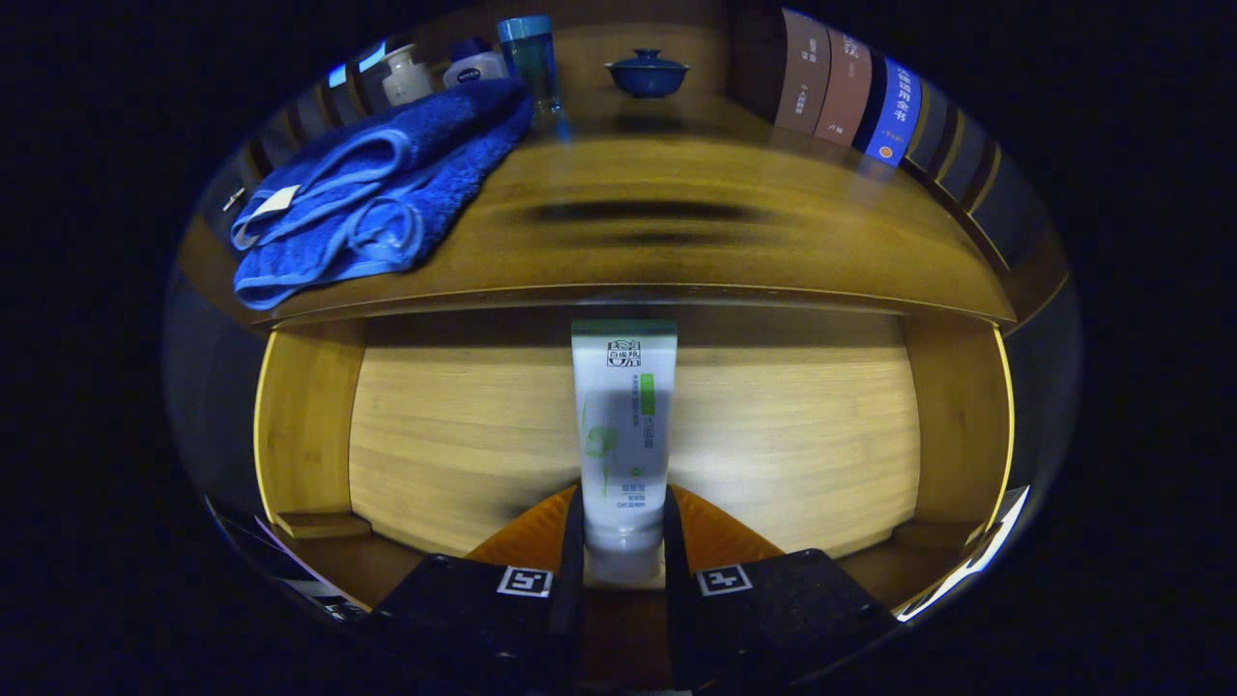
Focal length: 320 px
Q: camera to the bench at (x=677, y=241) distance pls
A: 0.094 m
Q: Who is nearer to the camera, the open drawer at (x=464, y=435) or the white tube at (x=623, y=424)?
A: The white tube
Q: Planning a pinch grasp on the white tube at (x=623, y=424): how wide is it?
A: 0.032 m
